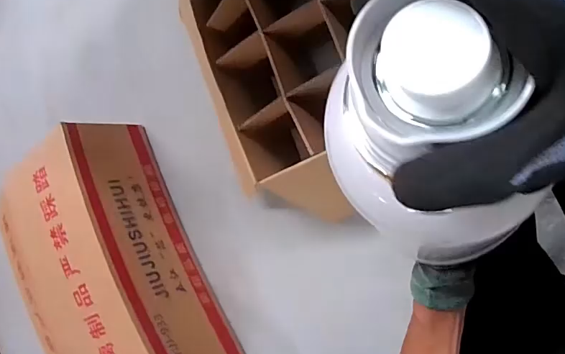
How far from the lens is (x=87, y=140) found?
978mm

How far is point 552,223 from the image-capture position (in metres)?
0.60

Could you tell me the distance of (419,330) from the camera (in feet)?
1.16

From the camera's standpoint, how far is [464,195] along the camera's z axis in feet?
0.41

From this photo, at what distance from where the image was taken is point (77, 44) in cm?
133.6

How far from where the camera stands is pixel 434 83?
5.34 inches

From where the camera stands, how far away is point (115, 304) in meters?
0.86

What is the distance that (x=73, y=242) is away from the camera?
0.90m

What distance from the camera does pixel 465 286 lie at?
328mm
